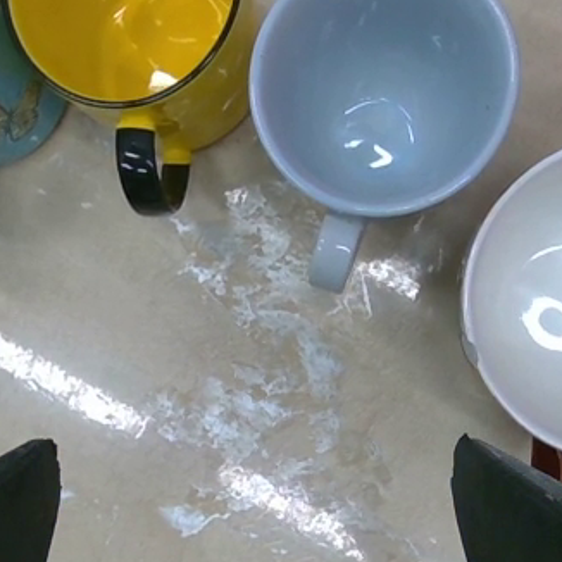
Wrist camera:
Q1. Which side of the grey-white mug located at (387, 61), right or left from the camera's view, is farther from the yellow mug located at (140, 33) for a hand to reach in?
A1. right

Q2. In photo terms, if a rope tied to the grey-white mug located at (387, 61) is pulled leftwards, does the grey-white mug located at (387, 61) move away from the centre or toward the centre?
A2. toward the centre

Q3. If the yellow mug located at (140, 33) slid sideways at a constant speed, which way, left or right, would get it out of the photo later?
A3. right

